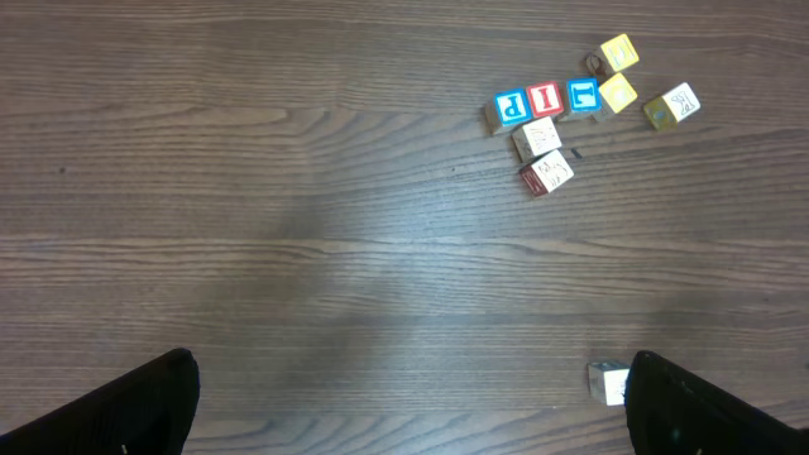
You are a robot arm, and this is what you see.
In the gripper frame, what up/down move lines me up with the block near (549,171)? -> Down 4.6 cm.
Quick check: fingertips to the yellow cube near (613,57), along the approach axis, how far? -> 35.1 cm.
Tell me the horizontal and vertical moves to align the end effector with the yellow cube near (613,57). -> Right 19.8 cm, up 4.8 cm.
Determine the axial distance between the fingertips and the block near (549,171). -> 28.9 cm.
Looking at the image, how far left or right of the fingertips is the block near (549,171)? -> Right 13.1 cm.
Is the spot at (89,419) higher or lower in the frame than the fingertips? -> Lower.
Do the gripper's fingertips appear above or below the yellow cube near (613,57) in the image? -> Below.
